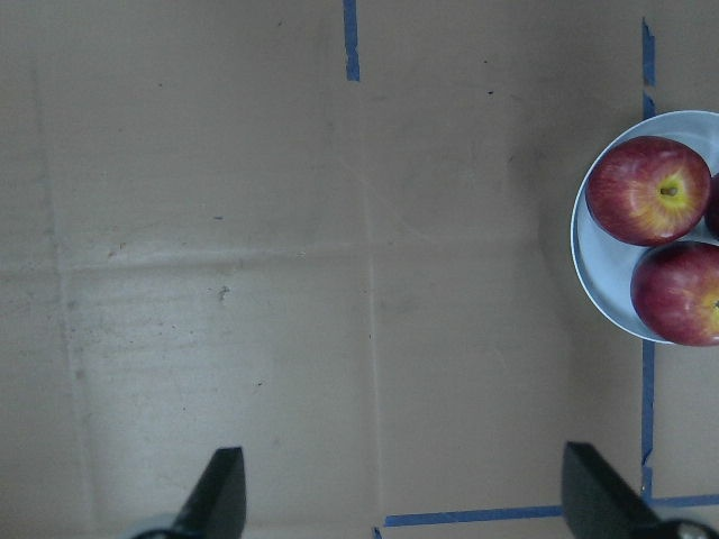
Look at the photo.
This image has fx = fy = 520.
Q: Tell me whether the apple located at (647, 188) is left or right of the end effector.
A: Pretty sure it's right.
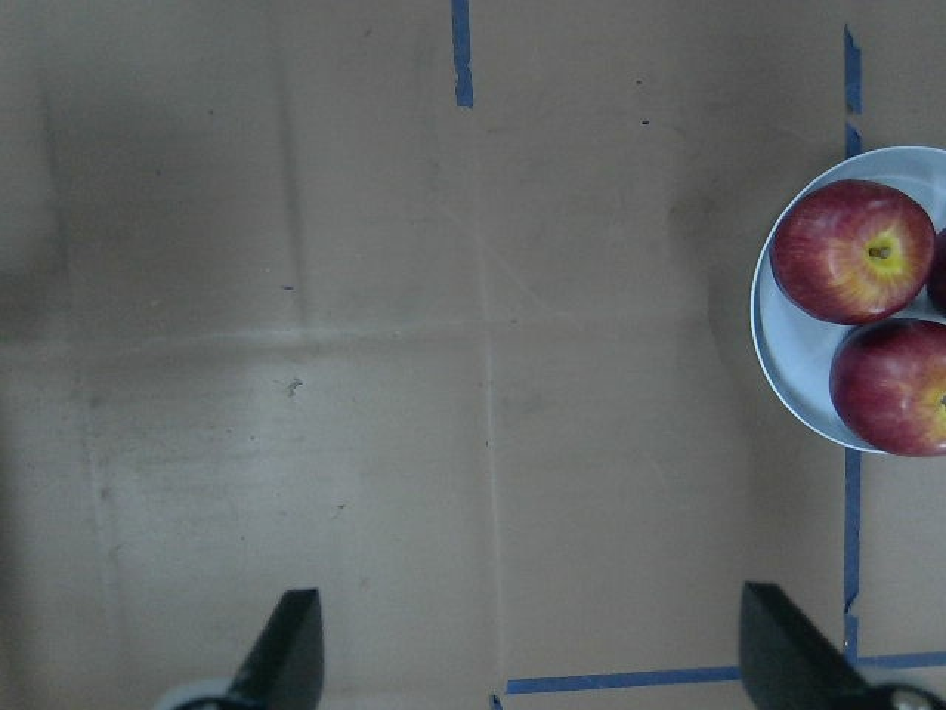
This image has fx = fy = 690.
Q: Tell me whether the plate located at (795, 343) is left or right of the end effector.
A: Pretty sure it's right.
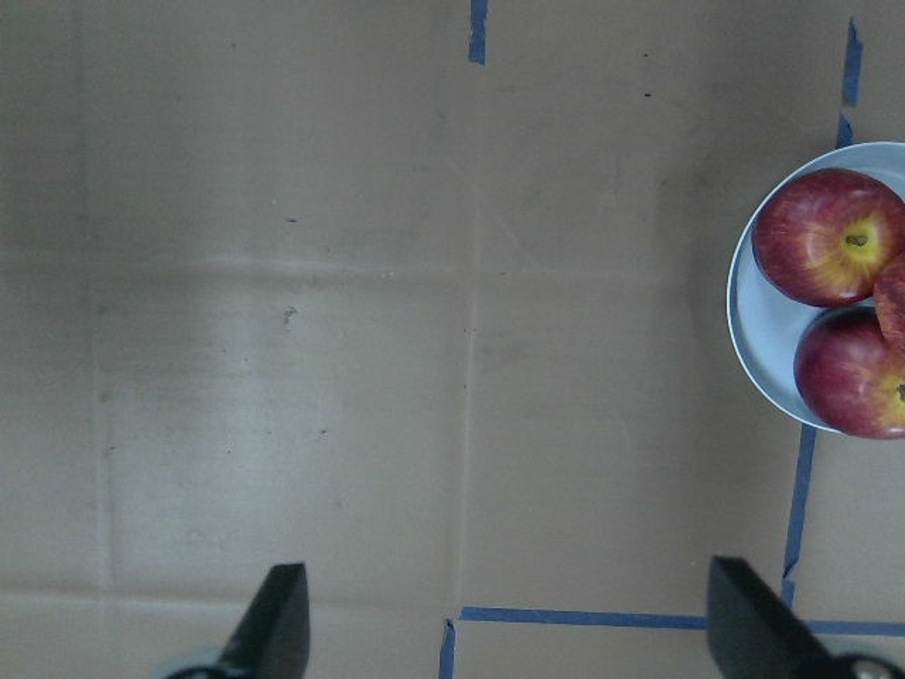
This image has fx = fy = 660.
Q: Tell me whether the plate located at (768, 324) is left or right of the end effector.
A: Pretty sure it's right.
